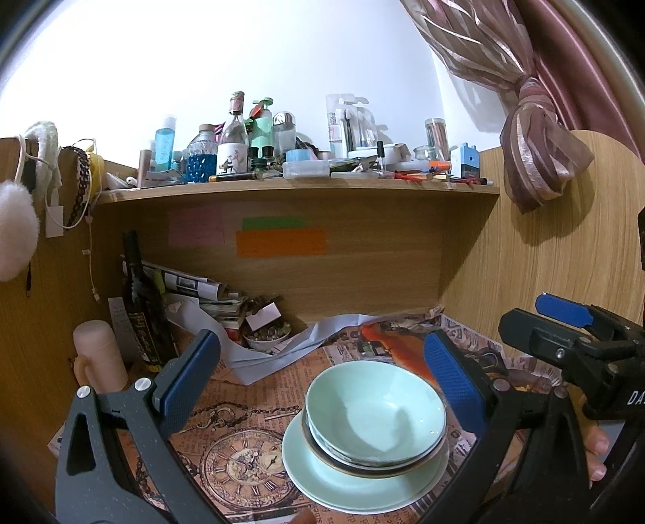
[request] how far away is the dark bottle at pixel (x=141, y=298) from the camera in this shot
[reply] 30.9 cm or so.
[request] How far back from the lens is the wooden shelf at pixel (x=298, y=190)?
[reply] I'd say 36.9 cm.
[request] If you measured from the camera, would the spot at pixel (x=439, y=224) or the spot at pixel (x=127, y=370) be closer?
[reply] The spot at pixel (x=127, y=370) is closer.
